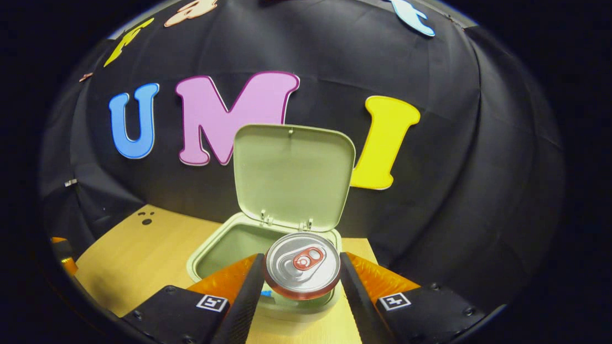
At which pixel can you see the bin, and how far away, in centimeters? Answer "N/A" if you can't see it.
Answer: (206, 259), 20 cm
20 cm — is the lid at (294, 171) closer than that to the camera? Answer "N/A" if you can't see it.
Answer: Nope.
Is the pop can at a shallower depth than point (442, 110)? Answer "N/A" if you can't see it.
Answer: Yep.
please estimate depth for point (261, 100)
Give it in centimeters. No need to be exact. Number only.
Answer: 38
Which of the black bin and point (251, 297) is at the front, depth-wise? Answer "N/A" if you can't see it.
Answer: N/A
